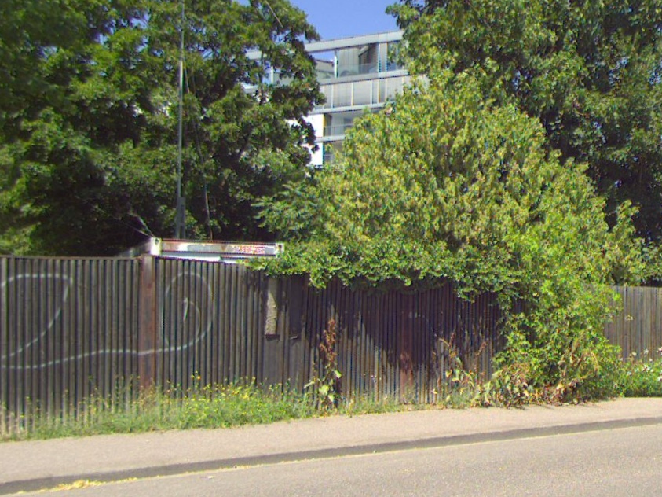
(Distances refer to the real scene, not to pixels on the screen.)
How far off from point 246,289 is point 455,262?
3.59 m

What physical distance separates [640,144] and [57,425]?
14.5 metres

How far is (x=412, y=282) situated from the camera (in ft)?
39.5

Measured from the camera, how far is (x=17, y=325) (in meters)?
9.41

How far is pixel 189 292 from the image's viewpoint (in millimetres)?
10435

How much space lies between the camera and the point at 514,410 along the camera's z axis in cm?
1083

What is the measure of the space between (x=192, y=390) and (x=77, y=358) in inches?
54.9

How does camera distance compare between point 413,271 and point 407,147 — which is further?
point 407,147

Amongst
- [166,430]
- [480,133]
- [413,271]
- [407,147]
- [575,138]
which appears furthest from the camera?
[575,138]

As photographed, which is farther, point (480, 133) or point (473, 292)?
point (480, 133)

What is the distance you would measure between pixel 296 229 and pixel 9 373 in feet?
56.5

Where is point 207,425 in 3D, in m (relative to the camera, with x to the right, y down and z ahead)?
(-1.45, 2.04, 9.46)

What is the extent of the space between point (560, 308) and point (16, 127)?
2289cm

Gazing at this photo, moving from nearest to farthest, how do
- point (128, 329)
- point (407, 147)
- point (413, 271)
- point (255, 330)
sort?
point (128, 329)
point (255, 330)
point (413, 271)
point (407, 147)

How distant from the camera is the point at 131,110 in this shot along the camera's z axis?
30.0m

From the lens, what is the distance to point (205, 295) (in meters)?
10.5

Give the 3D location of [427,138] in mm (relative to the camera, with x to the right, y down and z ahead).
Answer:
(2088, -2234, 16510)

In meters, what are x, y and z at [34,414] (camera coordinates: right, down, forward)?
(-3.34, 1.83, 9.24)

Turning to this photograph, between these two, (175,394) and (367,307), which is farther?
(367,307)

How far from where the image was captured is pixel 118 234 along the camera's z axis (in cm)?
3168

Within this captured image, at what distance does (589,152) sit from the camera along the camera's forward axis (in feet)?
63.7

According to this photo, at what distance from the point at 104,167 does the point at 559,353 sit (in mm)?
18434

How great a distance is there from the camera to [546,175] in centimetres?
1813
